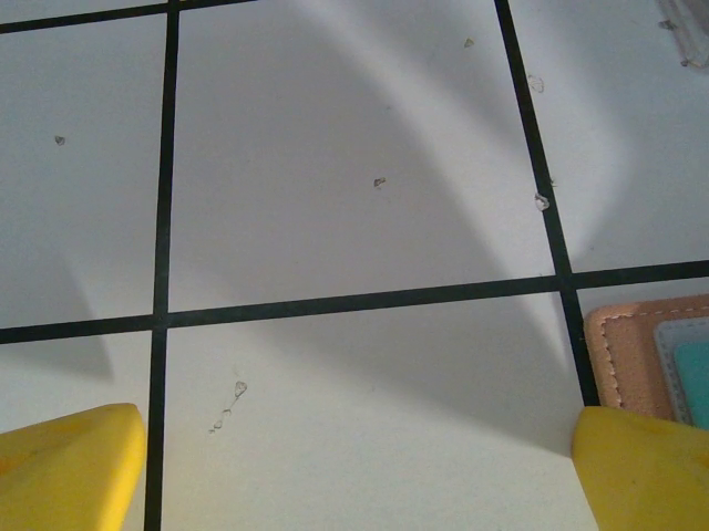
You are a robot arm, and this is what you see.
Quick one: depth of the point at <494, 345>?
About 10cm.
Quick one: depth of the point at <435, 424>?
About 10cm.
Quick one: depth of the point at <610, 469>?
About 8cm.
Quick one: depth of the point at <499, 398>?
About 10cm.
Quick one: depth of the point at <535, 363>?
About 10cm.
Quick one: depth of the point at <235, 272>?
About 11cm.
